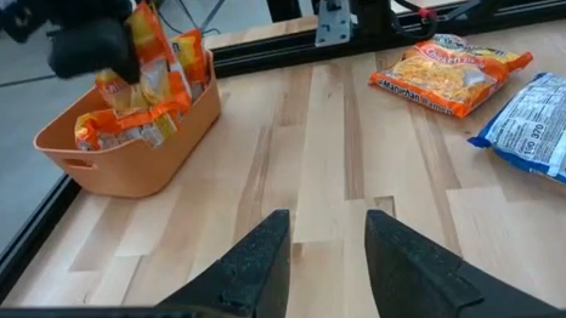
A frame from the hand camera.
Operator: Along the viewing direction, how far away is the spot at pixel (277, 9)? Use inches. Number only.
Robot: 37.7
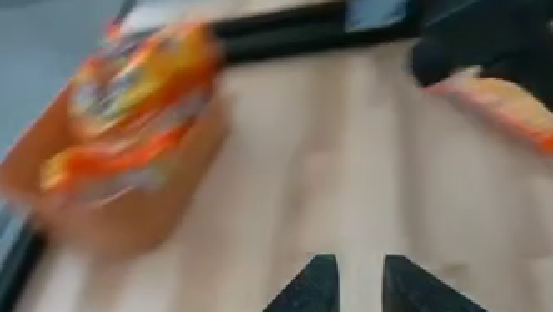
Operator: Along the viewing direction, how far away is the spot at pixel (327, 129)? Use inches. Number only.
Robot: 19.6
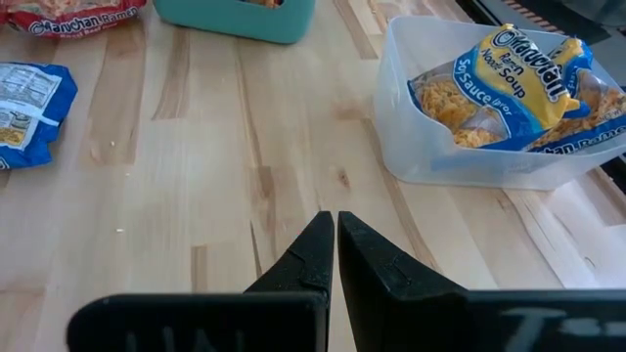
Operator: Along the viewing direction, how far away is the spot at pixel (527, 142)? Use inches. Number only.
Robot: 9.6
